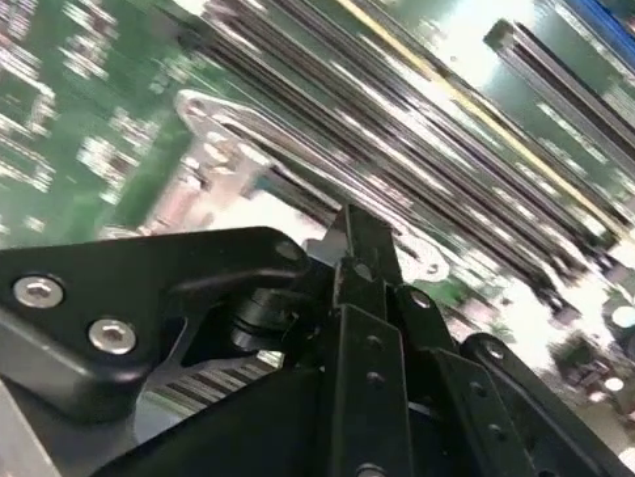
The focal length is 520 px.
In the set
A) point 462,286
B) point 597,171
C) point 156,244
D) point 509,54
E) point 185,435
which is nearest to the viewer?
point 185,435

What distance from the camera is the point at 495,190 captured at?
0.168 m

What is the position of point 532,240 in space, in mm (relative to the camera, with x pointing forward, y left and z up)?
(176, -74, -1)

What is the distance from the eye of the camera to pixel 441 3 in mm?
143

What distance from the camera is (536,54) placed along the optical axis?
0.141m

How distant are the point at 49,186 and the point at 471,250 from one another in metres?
0.144

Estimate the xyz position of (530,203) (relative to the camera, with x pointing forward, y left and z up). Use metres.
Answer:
(0.168, -0.069, 0.011)

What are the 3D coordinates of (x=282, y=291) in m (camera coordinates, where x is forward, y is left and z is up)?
(0.107, 0.007, -0.011)

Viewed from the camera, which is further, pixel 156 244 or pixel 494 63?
pixel 494 63

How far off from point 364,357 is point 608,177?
0.124m

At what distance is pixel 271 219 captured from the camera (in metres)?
0.168

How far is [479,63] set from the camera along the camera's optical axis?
5.91 inches

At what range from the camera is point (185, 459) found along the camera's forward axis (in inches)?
2.45

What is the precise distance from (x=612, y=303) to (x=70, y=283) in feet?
0.598

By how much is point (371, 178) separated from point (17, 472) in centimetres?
12.4

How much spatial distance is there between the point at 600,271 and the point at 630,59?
6.4cm

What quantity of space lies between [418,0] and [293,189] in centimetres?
6.4

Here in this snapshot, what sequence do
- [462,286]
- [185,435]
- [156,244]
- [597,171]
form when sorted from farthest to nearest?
[462,286]
[597,171]
[156,244]
[185,435]

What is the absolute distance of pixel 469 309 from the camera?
19.1cm

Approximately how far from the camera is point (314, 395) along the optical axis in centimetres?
8.2

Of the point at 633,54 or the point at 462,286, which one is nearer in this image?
the point at 633,54

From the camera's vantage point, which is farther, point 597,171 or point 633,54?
point 597,171

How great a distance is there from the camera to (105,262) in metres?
0.083
